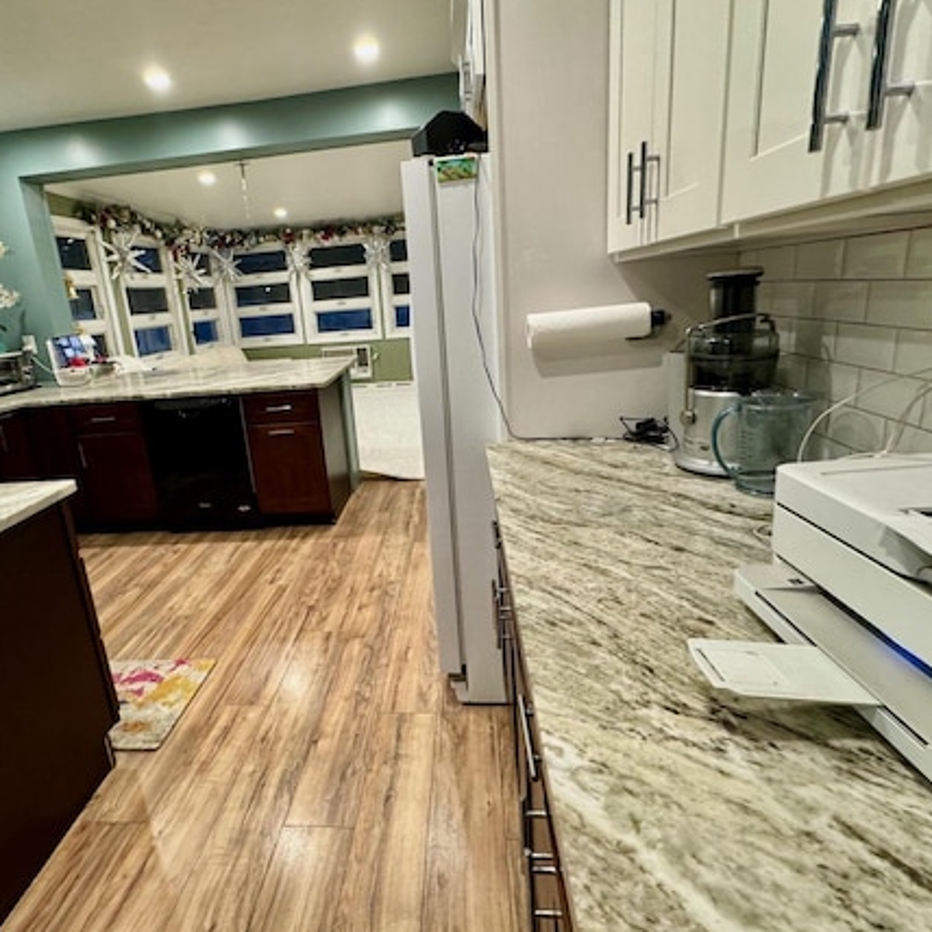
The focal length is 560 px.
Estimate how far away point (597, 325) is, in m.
1.495
